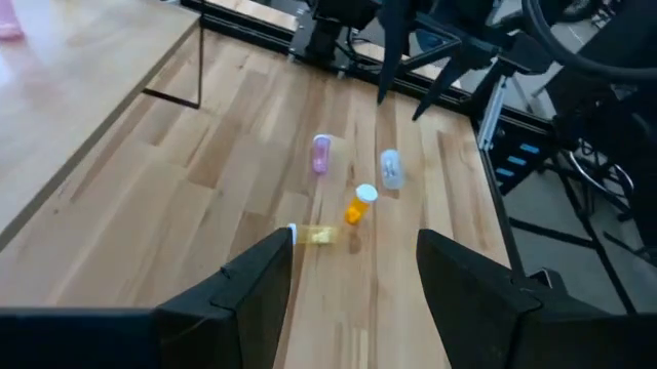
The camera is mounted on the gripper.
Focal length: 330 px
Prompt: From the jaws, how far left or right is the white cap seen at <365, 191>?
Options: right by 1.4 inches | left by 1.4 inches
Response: right by 1.4 inches

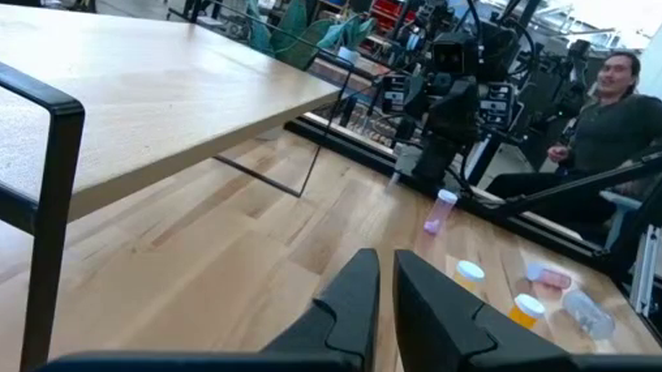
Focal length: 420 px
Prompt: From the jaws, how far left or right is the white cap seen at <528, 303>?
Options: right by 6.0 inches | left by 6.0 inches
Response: right by 6.0 inches

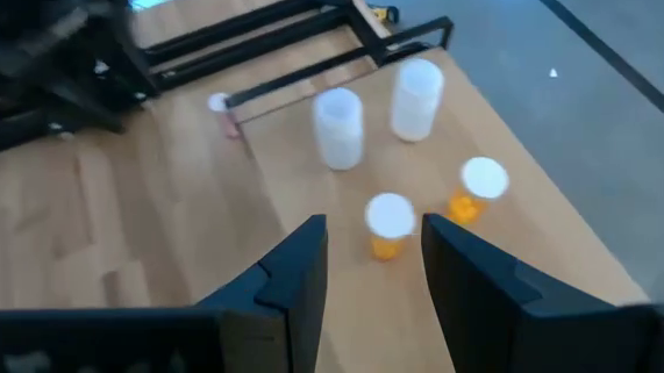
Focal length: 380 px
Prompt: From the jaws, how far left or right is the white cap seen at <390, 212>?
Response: Right by 0.6 inches.

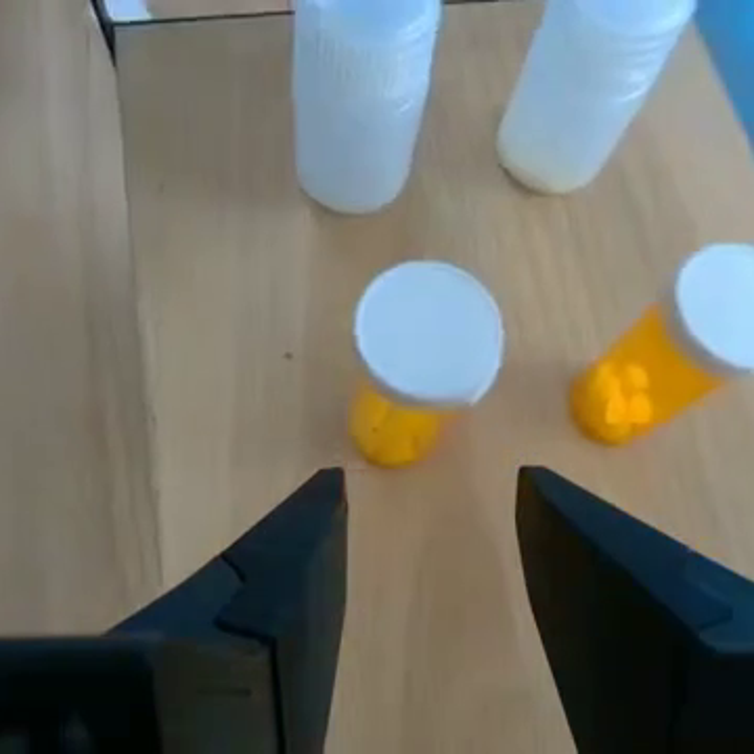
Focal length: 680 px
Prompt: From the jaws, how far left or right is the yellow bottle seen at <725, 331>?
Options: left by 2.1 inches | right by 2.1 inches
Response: right by 2.1 inches

